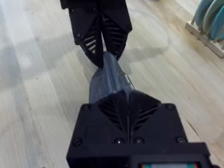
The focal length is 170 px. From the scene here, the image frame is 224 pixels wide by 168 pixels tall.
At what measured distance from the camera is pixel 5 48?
0.380 m

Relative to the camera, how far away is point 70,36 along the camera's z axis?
40.5 cm

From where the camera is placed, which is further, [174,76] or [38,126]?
[174,76]

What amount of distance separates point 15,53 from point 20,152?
8.21 inches

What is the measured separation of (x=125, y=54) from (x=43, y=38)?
18.9 cm

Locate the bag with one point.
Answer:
(108, 77)

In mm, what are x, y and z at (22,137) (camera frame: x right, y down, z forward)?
(-137, 83, 276)

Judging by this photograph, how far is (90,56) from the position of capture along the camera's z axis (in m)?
0.263

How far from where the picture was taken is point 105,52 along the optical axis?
0.266m

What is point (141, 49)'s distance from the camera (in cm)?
38.6

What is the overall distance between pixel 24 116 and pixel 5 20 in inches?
10.68

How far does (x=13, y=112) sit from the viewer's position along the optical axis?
29.9 centimetres

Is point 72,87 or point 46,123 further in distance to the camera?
point 72,87

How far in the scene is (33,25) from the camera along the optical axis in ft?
1.389

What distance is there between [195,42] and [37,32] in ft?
1.237

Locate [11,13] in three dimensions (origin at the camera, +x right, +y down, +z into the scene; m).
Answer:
(-0.249, -0.175, 0.446)

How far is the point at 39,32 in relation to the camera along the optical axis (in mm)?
410

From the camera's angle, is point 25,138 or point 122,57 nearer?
point 25,138

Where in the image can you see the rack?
(216, 48)
